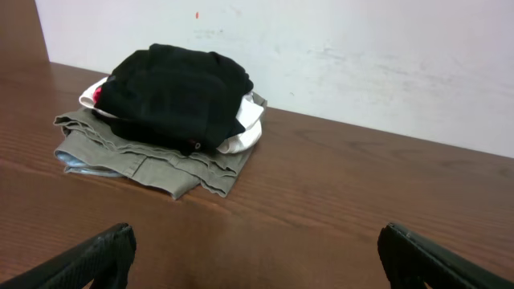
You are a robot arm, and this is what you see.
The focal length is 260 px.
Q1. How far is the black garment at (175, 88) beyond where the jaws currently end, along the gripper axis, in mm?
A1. approximately 276 millimeters

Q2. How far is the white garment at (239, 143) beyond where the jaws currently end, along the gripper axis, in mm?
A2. approximately 268 millimeters

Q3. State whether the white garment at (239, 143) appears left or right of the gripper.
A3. left

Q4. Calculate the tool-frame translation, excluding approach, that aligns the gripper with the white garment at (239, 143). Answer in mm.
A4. left: 29 millimeters, down: 91 millimeters

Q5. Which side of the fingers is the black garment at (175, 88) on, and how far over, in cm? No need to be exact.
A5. left: 11 centimeters

